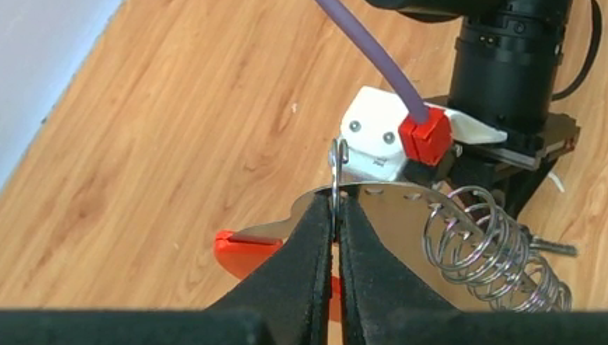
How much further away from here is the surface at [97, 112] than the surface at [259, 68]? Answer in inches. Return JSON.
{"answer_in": 4}
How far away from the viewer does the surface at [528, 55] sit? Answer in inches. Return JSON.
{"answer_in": 12}
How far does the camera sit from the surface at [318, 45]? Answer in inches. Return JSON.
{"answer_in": 23}
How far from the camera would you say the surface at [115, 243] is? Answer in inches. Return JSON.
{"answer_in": 24}
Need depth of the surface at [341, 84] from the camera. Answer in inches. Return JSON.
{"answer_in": 22}
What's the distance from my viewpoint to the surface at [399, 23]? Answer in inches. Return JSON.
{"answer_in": 22}
